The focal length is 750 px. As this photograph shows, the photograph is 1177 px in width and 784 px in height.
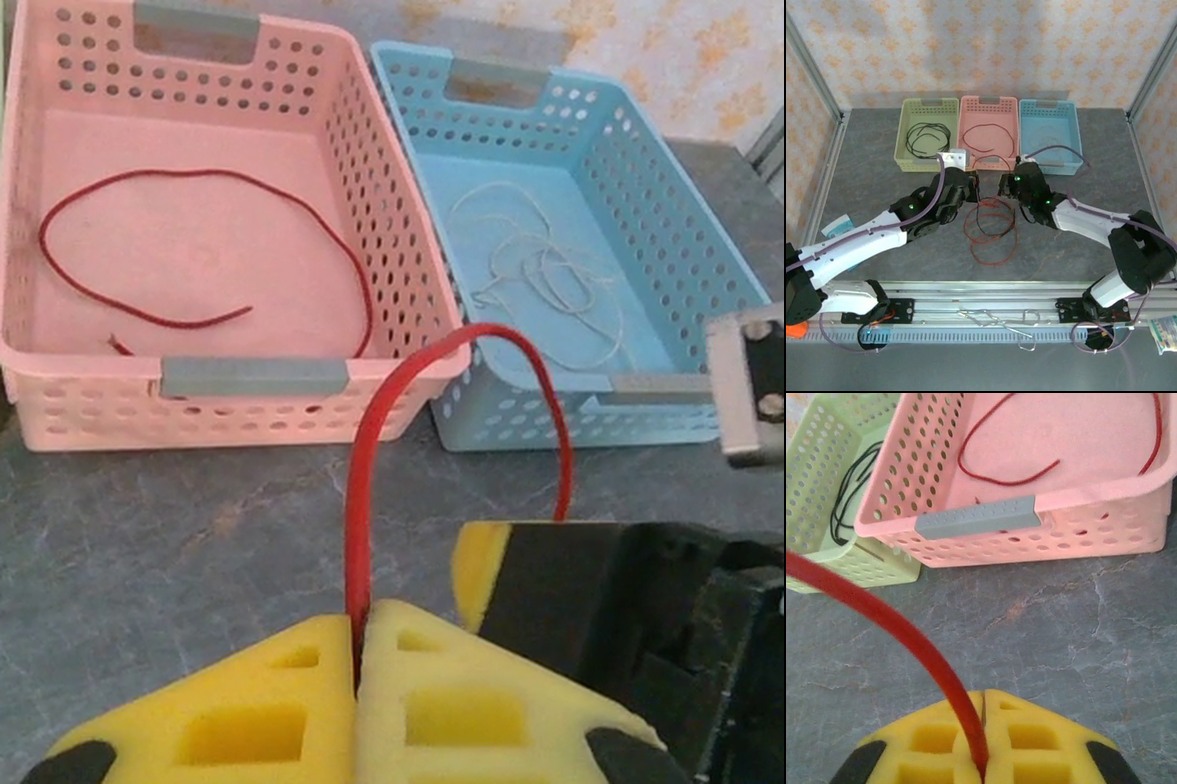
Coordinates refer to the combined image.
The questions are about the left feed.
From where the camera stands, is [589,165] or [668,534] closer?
[668,534]

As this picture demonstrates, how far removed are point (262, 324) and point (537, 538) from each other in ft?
0.86

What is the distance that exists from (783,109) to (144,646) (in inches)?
29.67

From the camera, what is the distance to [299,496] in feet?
1.25

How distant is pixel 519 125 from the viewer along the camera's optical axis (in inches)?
22.85

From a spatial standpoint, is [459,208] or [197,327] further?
[459,208]

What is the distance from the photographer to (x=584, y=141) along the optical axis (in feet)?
1.98

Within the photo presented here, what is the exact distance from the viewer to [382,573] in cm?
37.0

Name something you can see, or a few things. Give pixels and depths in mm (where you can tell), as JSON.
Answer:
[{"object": "pink basket", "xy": [104, 407], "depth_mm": 322}, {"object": "red strand", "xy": [218, 172]}, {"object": "blue basket", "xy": [523, 419], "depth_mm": 399}]

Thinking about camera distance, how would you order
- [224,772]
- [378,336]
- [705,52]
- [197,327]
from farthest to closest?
[705,52] → [378,336] → [197,327] → [224,772]

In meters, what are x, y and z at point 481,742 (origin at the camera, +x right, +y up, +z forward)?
(0.009, -0.034, 0.074)

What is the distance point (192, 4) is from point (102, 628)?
0.38m

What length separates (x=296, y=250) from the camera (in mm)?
476

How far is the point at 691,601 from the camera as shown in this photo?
0.18 m

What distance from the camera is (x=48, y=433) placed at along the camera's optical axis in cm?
33.2

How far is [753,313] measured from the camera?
189 mm

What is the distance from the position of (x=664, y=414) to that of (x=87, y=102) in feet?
1.37

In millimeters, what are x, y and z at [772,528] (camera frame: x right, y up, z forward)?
(230, -83, 465)
